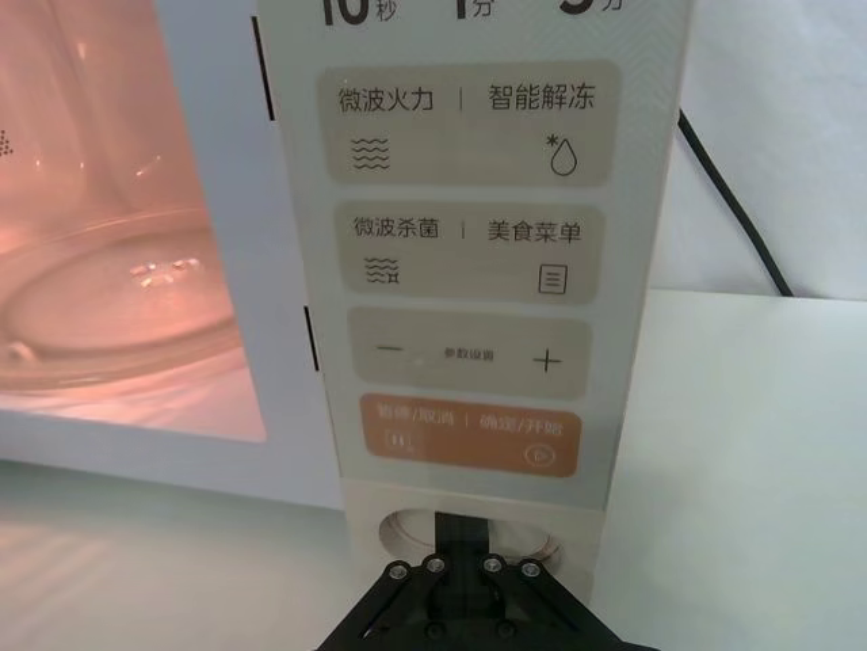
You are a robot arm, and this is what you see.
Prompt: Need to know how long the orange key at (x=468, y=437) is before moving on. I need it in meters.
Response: The true length of the orange key at (x=468, y=437), not its pixel size, is 0.059 m.

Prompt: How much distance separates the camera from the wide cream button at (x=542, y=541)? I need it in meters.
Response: The distance between the lens and the wide cream button at (x=542, y=541) is 0.160 m.

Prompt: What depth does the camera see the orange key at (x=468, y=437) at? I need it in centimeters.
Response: Seen from the camera, the orange key at (x=468, y=437) lies at a depth of 14.4 cm.

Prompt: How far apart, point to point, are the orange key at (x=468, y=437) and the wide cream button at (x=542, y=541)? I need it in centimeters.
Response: The 3D distance between the orange key at (x=468, y=437) and the wide cream button at (x=542, y=541) comes to 4.5 cm.

